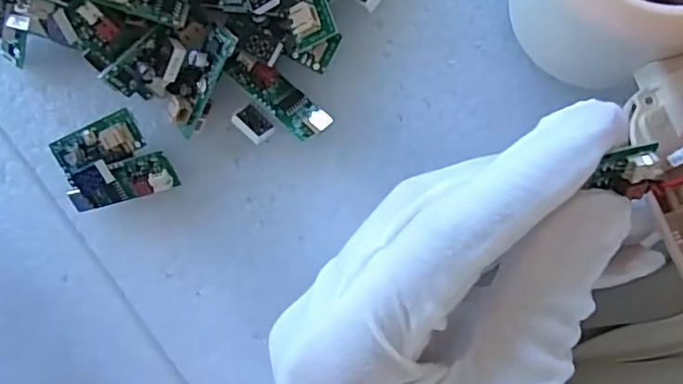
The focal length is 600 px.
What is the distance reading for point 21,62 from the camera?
21.2 cm

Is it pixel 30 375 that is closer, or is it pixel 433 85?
pixel 433 85

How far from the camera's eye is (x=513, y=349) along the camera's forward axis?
139 millimetres

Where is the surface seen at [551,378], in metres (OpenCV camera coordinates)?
(0.048, 0.043, 0.138)

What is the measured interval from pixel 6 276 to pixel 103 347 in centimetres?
4.7

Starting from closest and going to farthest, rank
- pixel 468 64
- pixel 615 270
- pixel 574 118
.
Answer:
1. pixel 574 118
2. pixel 615 270
3. pixel 468 64

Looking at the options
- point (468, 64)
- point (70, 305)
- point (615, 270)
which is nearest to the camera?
point (615, 270)

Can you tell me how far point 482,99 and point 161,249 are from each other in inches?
4.72

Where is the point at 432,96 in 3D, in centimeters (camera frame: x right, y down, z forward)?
(2.9, -3.1, 19.2)

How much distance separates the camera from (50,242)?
21.8cm

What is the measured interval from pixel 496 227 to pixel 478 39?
8.3 cm

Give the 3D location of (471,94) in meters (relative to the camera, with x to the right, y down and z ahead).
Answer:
(0.042, -0.031, 0.190)

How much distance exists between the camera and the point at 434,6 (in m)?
0.191

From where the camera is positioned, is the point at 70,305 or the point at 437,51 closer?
the point at 437,51

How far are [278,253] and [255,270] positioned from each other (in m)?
0.010

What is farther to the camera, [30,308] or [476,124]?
[30,308]

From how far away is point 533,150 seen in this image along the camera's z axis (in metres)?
0.135

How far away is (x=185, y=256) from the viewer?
0.208 meters

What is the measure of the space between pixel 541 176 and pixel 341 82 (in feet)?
0.282

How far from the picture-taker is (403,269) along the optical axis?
0.133m

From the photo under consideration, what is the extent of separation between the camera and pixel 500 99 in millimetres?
189

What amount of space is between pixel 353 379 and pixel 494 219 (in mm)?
47

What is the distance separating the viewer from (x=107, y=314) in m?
0.214
